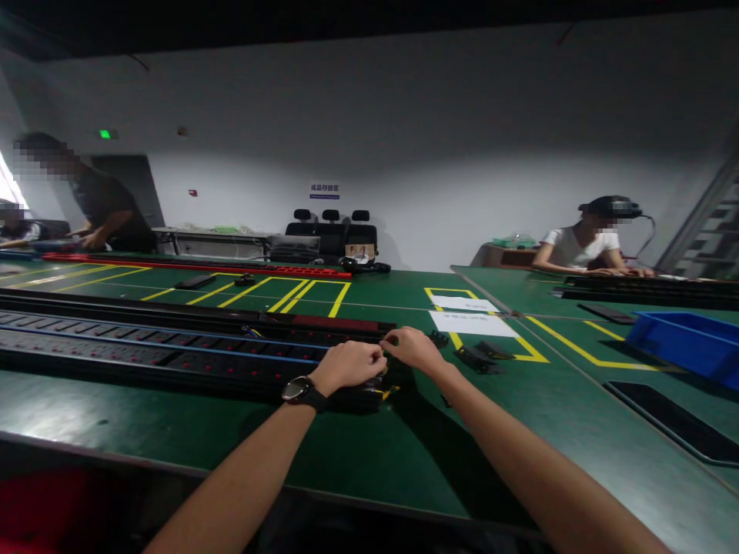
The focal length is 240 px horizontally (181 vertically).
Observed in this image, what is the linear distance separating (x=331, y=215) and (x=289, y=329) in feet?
9.375

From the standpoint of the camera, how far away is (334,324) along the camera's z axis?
22.78 inches

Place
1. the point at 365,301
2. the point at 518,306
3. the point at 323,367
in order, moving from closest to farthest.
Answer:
the point at 323,367
the point at 365,301
the point at 518,306

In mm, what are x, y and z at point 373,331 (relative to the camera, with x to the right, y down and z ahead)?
(8, 171, 568)

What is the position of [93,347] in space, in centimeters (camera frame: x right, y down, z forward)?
(-54.4, 18.6, 42.0)

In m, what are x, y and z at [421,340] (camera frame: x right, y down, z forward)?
(0.095, 0.159, 0.463)

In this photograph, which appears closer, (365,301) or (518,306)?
(365,301)

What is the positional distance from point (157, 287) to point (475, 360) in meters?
1.134

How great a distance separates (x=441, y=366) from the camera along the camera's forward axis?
1.358 ft

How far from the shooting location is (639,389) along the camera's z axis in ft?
1.711

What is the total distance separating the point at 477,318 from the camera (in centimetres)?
80.5

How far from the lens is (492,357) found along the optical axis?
57.3 centimetres

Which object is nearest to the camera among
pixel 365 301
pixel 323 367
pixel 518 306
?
pixel 323 367

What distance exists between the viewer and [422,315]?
2.582 feet

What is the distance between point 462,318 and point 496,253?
2.748 m

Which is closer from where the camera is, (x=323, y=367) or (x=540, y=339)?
(x=323, y=367)

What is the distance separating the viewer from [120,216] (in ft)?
4.874

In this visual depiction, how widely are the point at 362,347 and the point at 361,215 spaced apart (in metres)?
2.880

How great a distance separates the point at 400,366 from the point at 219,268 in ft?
3.523

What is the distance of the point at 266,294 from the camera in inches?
34.04

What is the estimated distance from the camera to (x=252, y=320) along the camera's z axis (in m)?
0.582

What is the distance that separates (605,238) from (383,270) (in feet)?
4.890
